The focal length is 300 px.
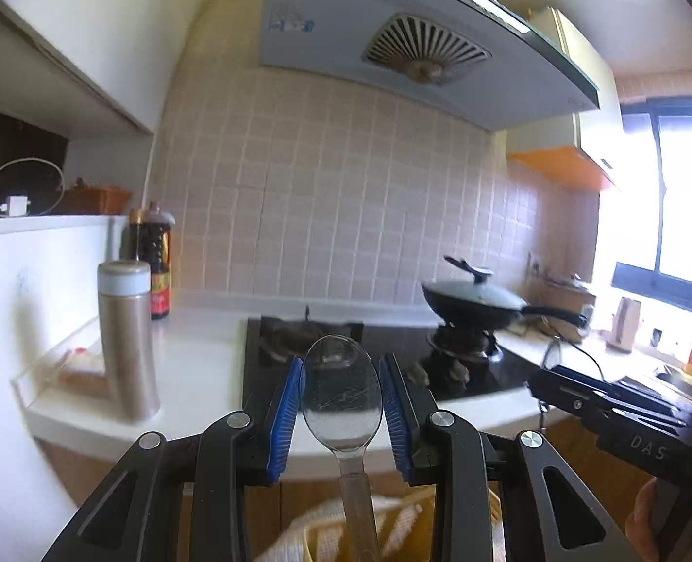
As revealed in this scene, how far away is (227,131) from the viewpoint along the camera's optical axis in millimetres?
727

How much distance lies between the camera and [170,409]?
32.5 cm

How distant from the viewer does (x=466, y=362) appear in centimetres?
64.7

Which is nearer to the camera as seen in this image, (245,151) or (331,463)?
(331,463)

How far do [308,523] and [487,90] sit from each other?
1.057 m

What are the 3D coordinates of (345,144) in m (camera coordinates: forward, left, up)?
(0.830, 0.001, 0.409)

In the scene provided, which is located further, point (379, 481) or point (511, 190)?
point (511, 190)

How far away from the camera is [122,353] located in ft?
0.855

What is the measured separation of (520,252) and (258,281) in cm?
102.7

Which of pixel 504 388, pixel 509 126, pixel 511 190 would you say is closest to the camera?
pixel 504 388

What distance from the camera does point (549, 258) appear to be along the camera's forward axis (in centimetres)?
116.7

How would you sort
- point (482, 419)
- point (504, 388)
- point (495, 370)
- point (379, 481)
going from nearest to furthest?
point (379, 481) → point (482, 419) → point (504, 388) → point (495, 370)

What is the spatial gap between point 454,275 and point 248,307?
2.309 feet

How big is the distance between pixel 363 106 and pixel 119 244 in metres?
0.787

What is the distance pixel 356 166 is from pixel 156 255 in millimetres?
608

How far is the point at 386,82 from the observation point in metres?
0.793

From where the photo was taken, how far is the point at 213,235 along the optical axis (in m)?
0.774

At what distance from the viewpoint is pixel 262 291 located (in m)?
0.845

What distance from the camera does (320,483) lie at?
1.104 ft

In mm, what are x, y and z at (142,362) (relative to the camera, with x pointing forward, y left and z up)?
(281, 239, -94)

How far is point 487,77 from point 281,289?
2.883 ft

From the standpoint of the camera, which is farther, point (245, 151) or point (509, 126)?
point (509, 126)

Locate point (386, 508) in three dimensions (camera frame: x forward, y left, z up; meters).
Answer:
(0.207, -0.037, -0.201)
